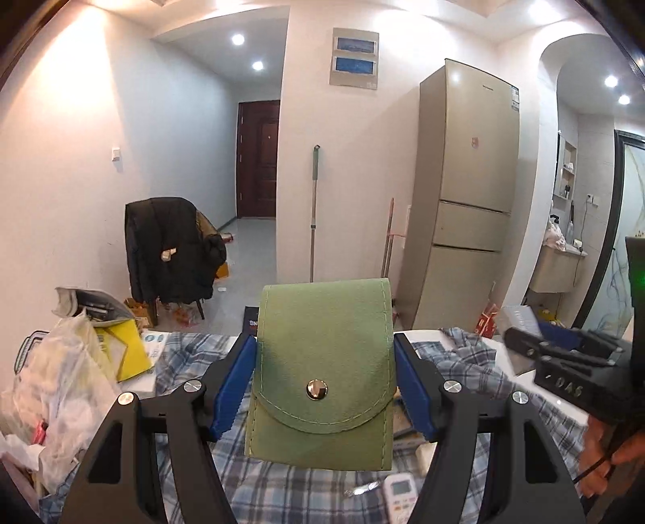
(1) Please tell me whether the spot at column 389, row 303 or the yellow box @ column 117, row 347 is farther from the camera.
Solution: yellow box @ column 117, row 347
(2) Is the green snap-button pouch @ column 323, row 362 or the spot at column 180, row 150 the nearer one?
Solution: green snap-button pouch @ column 323, row 362
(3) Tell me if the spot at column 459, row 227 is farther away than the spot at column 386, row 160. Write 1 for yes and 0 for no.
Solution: 0
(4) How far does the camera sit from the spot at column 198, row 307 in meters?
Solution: 1.63
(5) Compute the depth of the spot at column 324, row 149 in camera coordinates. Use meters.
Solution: 1.49
